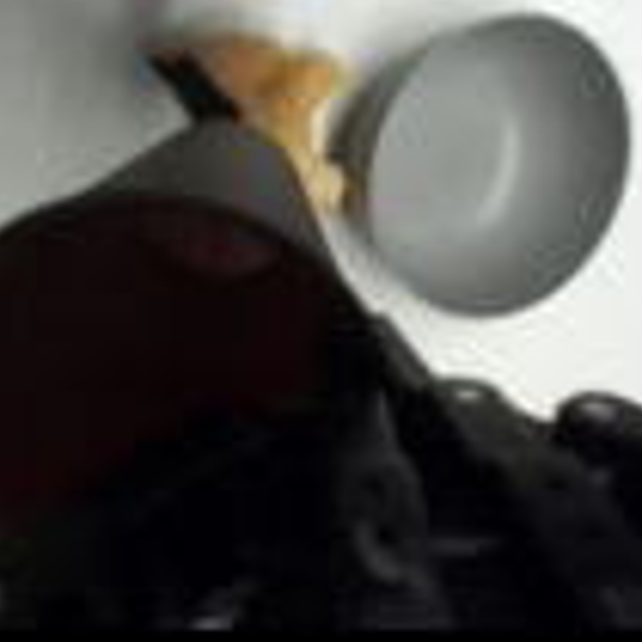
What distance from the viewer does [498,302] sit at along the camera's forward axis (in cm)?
47.6

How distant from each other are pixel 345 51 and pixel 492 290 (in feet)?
0.57

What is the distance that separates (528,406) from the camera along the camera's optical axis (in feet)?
1.94

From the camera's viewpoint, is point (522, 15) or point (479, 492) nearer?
point (479, 492)

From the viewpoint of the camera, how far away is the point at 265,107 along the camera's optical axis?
35.1cm

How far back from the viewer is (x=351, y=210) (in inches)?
17.63

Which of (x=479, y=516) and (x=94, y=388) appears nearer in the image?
(x=479, y=516)

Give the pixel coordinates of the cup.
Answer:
(113, 363)

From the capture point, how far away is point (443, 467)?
0.11 m

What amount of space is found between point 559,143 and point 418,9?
0.12 m

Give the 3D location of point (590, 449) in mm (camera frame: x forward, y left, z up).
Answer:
(121, -40, -19)

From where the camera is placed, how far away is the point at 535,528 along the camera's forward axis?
8.7 centimetres

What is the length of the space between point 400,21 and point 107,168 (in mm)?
194

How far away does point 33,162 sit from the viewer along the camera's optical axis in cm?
36.7

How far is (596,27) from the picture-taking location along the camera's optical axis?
495 mm

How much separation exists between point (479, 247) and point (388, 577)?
1.419 feet

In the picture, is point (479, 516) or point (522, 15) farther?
point (522, 15)

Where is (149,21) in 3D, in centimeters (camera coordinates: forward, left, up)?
(36.8, 8.9, 15.7)
